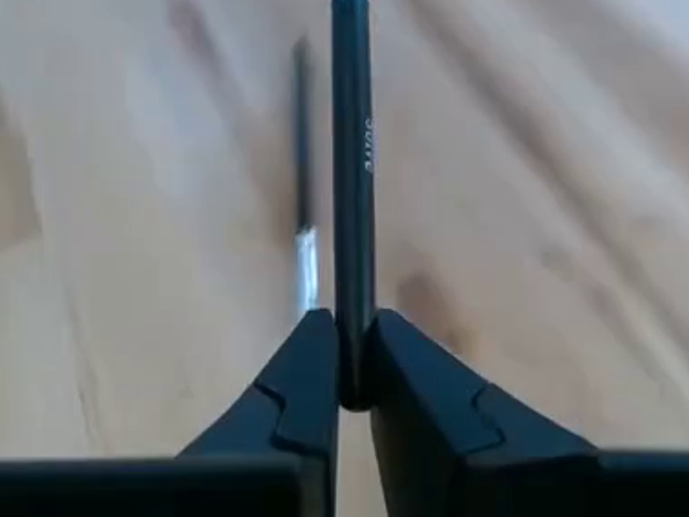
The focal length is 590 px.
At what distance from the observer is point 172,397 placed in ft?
0.613

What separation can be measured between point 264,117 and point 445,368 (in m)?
0.183

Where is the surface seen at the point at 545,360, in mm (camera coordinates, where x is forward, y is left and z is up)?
(192, -62, -32)

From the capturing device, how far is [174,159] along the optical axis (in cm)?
23.3

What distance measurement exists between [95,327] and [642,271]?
0.186 m

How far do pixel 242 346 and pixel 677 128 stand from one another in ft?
0.607

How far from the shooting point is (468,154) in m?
0.232

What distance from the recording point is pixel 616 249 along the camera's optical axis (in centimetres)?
21.0

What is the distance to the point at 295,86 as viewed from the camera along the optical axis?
252 millimetres

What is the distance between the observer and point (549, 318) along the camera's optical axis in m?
0.198

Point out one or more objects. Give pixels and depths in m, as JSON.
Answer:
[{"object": "dark-handled brush", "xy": [349, 141], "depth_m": 0.109}]

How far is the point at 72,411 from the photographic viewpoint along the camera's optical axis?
0.185 meters

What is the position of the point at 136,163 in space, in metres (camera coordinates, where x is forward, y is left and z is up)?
(0.233, 0.085, 0.039)

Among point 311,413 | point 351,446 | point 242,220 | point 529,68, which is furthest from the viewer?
point 529,68

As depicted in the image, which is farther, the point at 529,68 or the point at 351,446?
the point at 529,68

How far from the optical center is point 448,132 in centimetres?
23.7

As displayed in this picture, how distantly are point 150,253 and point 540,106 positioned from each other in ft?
0.538

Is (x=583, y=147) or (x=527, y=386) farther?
(x=583, y=147)
